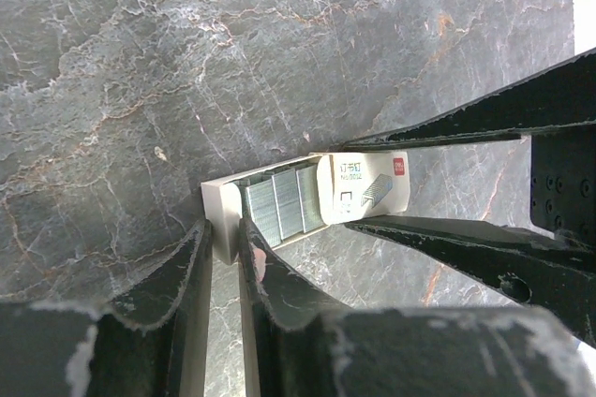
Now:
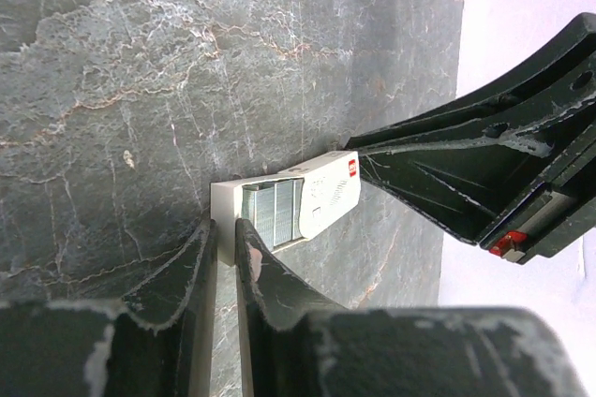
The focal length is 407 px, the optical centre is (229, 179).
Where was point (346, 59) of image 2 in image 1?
[391, 5]
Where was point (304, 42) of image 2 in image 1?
[331, 3]
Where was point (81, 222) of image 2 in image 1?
[127, 212]
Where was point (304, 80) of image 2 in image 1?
[339, 41]
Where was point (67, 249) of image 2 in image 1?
[118, 236]
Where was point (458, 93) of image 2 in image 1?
[576, 0]
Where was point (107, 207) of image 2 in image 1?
[148, 197]
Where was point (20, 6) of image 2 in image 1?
[42, 50]
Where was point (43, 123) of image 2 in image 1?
[79, 138]
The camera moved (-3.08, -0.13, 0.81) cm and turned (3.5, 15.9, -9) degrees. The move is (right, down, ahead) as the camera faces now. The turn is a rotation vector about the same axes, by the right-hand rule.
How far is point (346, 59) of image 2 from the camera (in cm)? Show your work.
Same point in image 1: (391, 5)
Lens distortion: small
With the camera's turn undone = (391, 5) rotated by (-3.5, -15.9, 9) degrees = (289, 61)
Disparity in x = 289 - 346 = -57 px
Pixels from centre = 289 - 229 = 60 px
Depth = (focal length × move right - pixels from centre × move ahead) / disparity = (407 × (-3.08) - 60 × 0.81) / (-57) = (-1253.56 - 48.6) / (-57) = -1302.16 / (-57) = 22.8 cm
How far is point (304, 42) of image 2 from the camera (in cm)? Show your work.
Same point in image 1: (331, 3)
Lens distortion: small
With the camera's turn undone = (331, 3) rotated by (-3.5, -15.9, 9) degrees = (238, 46)
Disparity in x = 238 - 304 = -66 px
Pixels from centre = 238 - 229 = 9 px
Depth = (focal length × move right - pixels from centre × move ahead) / disparity = (407 × (-3.08) - 9 × 0.81) / (-66) = (-1253.56 - 7.29) / (-66) = -1260.85 / (-66) = 19.1 cm
